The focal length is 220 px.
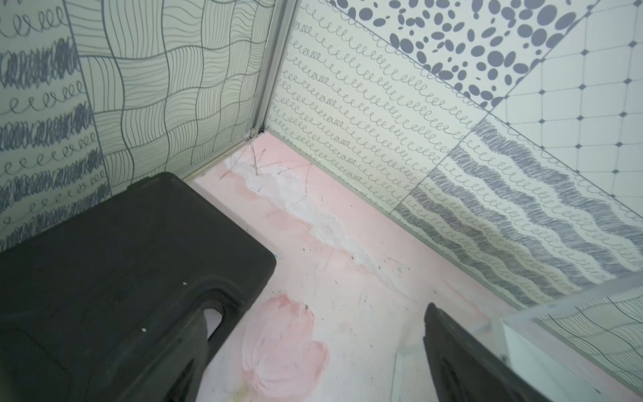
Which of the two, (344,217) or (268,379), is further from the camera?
(344,217)

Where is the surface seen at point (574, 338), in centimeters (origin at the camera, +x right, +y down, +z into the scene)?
(55.4, 28.9, 48.6)

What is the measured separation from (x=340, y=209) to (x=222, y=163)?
0.245 m

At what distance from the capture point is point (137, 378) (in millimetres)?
62

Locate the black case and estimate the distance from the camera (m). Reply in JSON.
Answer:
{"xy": [121, 260], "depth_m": 0.209}

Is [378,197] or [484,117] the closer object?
[484,117]

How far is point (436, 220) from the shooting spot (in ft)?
1.696

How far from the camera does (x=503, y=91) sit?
0.358 m

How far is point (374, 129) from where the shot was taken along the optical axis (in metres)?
0.469

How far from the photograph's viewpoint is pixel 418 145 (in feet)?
1.474

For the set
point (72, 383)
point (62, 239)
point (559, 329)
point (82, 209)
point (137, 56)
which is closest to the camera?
point (72, 383)

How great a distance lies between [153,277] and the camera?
210 mm

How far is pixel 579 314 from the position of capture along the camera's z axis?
0.497 m

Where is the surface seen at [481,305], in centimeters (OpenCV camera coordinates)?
(32.0, 20.1, 44.0)

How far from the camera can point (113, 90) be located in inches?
8.89

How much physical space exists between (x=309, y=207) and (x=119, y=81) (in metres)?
0.308

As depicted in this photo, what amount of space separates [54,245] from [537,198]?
2.205ft

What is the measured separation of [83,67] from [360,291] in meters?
0.403
